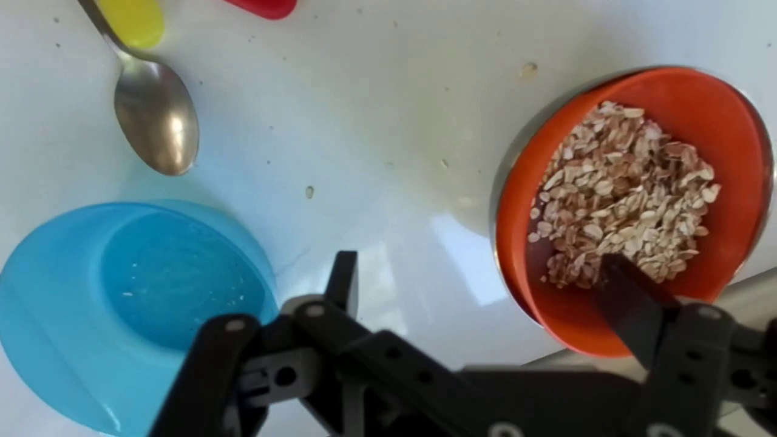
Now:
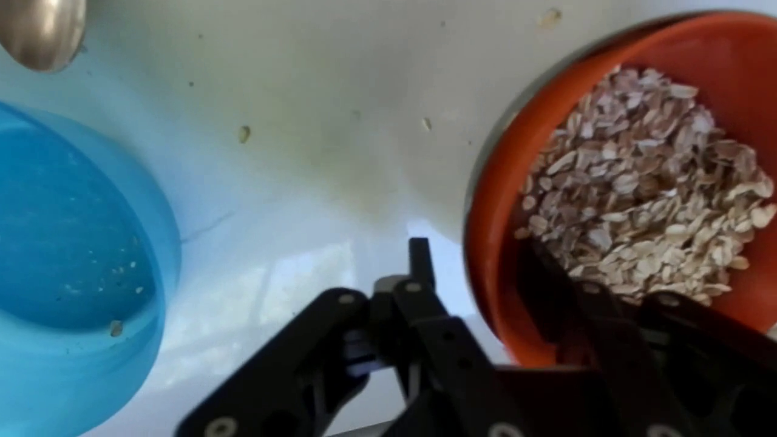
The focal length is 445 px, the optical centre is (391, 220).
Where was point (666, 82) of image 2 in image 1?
[620, 108]
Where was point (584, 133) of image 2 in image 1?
[566, 156]
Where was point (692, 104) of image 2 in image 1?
[642, 121]
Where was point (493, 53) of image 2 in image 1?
[487, 103]
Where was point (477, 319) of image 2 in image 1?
[503, 304]
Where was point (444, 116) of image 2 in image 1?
[456, 155]
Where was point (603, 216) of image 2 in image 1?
[592, 214]
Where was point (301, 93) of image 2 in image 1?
[348, 155]
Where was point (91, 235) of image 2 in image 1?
[209, 280]
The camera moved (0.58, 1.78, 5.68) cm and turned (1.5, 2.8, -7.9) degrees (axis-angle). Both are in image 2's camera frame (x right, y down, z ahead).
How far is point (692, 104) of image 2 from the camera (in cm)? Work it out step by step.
Same point in image 1: (642, 121)
Lens distortion: small
With the camera's turn undone = (642, 121) rotated by (-1.5, -2.8, 7.9) degrees = (623, 168)
Shift in x = 623 - 692 = -69 px
Pixels from centre = 623 - 391 = 232 px
Depth = (focal length * move right - pixels from centre * move ahead) / shift = (445 * 0.58 - 232 * 5.68) / (-69) = (258.1 - 1317.76) / (-69) = -1059.66 / (-69) = 15.4 cm
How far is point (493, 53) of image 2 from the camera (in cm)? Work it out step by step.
Same point in image 1: (487, 103)
Lens distortion: small
With the camera's turn undone = (487, 103) rotated by (-1.5, -2.8, 7.9) degrees = (478, 129)
Shift in y = 129 - 53 = 76 px
Pixels from centre = 129 - 220 = -91 px
Depth = (focal length * move down - pixels from centre * move ahead) / shift = (445 * 1.78 - (-91) * 5.68) / 76 = (792.1 - (-516.88)) / 76 = 1308.98 / 76 = 17.2 cm
